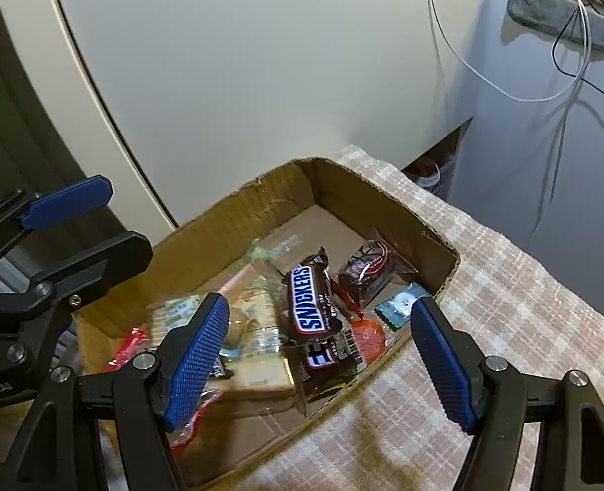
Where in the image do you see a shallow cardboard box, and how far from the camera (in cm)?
[214,224], 25.5 cm

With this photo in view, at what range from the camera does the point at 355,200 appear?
259mm

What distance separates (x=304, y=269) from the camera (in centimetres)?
21.9

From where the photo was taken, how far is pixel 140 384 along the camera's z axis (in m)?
0.067

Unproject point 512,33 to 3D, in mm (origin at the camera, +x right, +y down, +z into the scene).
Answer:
(382, -379, 367)

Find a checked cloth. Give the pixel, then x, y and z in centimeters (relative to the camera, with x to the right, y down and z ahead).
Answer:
[492, 304], at (15.4, 5.2, 21.7)

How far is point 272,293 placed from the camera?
0.752ft

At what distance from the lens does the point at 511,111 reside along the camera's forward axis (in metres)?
0.486

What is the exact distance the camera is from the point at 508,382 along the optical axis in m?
0.062

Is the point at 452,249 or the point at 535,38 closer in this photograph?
the point at 452,249

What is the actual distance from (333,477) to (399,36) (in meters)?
0.455

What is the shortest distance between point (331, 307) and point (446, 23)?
44.4 cm

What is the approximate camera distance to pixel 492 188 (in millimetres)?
650

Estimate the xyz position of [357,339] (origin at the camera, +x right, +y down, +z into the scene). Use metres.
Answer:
(0.037, 0.064, 0.201)

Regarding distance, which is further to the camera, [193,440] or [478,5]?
[478,5]

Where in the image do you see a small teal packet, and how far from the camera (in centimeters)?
[399,304], 22.5 centimeters

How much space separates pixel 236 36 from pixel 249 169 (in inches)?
5.46

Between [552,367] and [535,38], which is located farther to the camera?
[535,38]

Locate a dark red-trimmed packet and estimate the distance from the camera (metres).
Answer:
[366,272], 0.215 metres

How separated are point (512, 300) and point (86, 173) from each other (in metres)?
0.357

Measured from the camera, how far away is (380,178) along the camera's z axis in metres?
0.318
